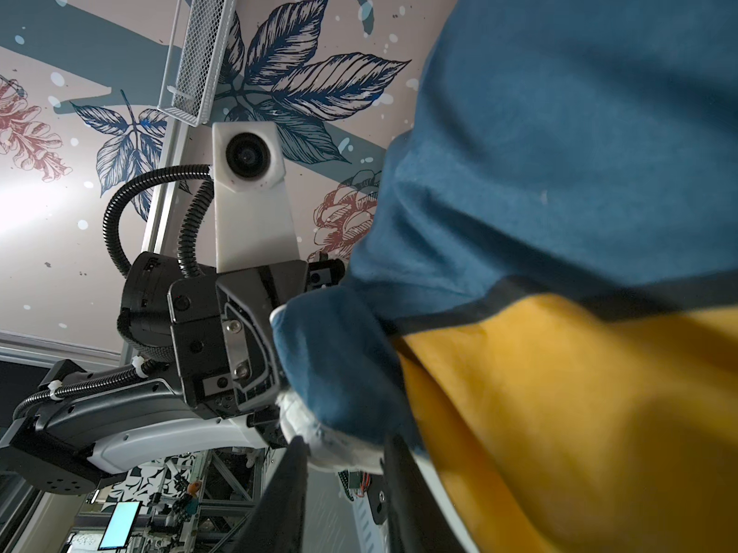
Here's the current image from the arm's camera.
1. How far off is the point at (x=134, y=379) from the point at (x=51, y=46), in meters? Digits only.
0.498
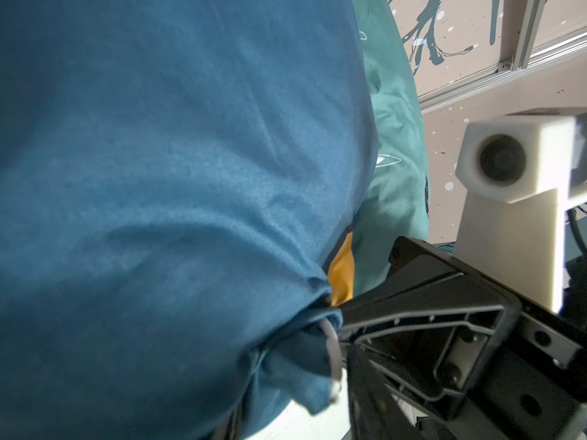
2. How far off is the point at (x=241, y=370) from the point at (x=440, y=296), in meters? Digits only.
0.092
